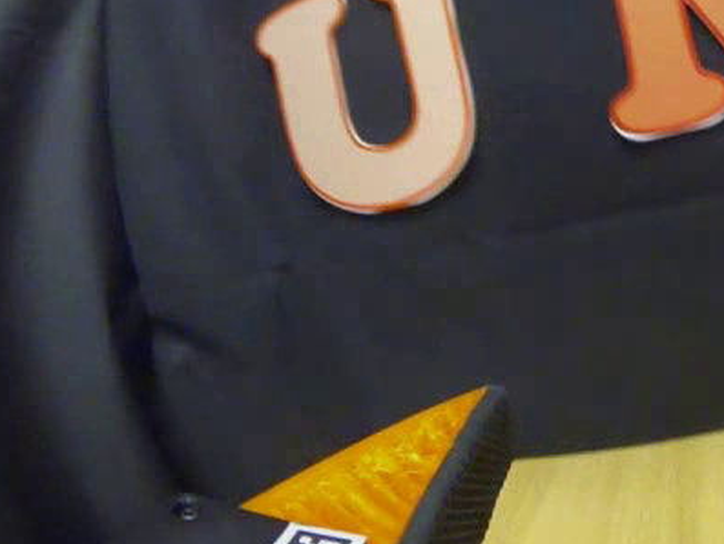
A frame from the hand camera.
### What's the depth of the point at (478,435) in this frame? Reply in plain English.
Around 13.2 centimeters.

### Now determine: the point at (194,210) or the point at (535,448), which is farther from the camera? Reply in plain English.
The point at (194,210) is further away.

### What is the depth value of the point at (163,146)? Reply in plain English.
The point at (163,146) sits about 53.6 centimeters away.

### Roughly how far is the point at (276,39) from the point at (252,433) in the actual scene? Reply in plain English.
I get 40.2 centimeters.

### what depth is the point at (252,433) at
Reply in plain English.
Around 57.0 centimeters.

### distance from the point at (194,210) to the point at (163,146)? Reply in plain English.
It's about 7.8 centimeters.

### Any idea how far the point at (535,448) is from the point at (548,300)? Reply in plain English.
Looks like 12.8 centimeters.

